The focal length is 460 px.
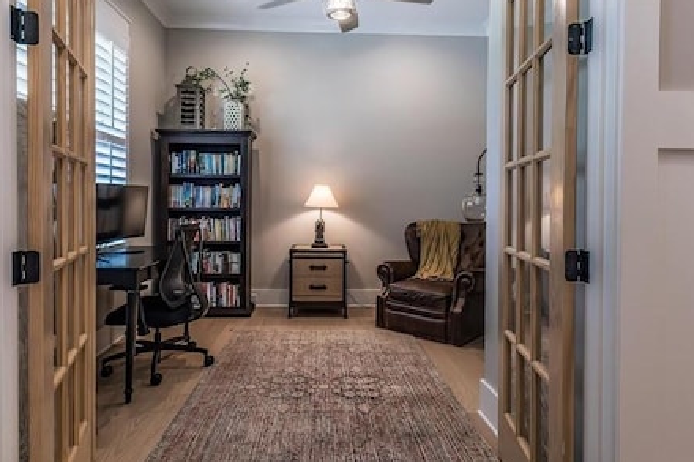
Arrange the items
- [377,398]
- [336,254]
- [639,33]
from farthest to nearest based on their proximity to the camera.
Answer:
[336,254]
[377,398]
[639,33]

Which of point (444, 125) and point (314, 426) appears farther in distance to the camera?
point (444, 125)

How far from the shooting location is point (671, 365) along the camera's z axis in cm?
124

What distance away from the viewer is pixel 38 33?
1.12 metres

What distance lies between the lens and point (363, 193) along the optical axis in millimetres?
4740

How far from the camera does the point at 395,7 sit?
13.6ft

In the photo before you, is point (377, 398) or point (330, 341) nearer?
point (377, 398)

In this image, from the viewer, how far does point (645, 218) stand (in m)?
1.18

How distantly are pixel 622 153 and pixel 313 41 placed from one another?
3985 mm

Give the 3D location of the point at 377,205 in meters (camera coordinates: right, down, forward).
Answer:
(0.31, -0.27, 4.77)

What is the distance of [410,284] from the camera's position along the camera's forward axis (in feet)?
13.1

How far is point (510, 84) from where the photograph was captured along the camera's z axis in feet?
6.01

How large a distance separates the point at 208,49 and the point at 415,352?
11.4 ft

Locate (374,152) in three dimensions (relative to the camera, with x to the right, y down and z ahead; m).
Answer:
(0.28, -0.83, 4.73)

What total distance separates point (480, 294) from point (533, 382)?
2.25 metres

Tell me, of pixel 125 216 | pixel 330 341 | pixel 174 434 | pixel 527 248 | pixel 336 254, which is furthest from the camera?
pixel 336 254

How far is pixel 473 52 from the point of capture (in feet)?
15.5

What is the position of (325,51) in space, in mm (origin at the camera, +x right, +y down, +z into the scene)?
(-227, -1870, 4602)

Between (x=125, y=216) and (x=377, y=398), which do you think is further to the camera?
(x=125, y=216)

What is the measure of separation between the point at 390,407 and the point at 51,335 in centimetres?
173

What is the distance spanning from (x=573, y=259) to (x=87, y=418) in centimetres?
181

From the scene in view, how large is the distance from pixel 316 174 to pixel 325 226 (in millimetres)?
549

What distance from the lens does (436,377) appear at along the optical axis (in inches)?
116
